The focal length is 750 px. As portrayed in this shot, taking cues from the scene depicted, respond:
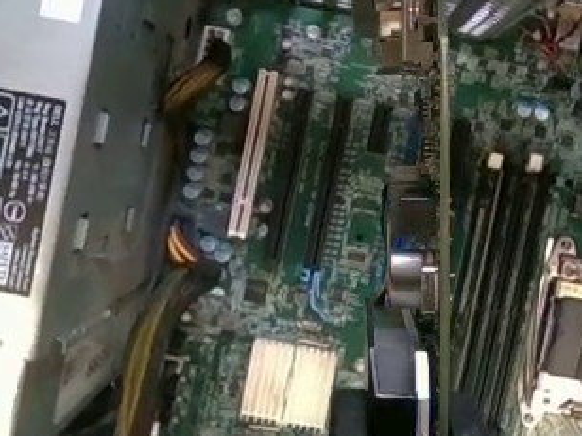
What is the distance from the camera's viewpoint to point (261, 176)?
0.384m

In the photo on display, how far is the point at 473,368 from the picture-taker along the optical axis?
387 millimetres

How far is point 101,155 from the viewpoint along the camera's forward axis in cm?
27.7

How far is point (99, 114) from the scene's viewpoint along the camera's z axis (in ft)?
0.868

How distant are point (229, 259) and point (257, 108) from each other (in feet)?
0.259

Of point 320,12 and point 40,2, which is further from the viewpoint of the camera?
point 320,12

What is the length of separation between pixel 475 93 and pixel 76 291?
0.218 metres

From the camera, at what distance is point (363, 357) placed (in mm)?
391

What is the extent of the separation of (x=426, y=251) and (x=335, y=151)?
22.7 centimetres

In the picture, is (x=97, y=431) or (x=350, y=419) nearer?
(x=350, y=419)

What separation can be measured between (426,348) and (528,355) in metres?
0.250

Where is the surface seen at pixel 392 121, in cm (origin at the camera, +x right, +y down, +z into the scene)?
(5.2, -4.9, 38.0)

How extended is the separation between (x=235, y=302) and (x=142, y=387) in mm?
86

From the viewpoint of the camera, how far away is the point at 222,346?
39.5 centimetres

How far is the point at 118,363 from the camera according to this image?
0.380m

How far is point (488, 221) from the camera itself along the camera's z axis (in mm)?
381

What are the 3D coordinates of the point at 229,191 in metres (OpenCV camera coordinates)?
(-0.031, -0.014, 0.385)

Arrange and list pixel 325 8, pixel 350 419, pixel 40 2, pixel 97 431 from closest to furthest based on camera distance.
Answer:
pixel 350 419
pixel 40 2
pixel 97 431
pixel 325 8

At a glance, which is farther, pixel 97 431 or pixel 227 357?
pixel 227 357

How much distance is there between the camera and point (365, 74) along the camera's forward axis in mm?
380

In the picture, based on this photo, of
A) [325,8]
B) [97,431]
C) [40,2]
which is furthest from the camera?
[325,8]

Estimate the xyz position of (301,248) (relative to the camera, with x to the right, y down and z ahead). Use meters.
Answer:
(0.006, 0.015, 0.389)

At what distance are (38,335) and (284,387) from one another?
0.164 m
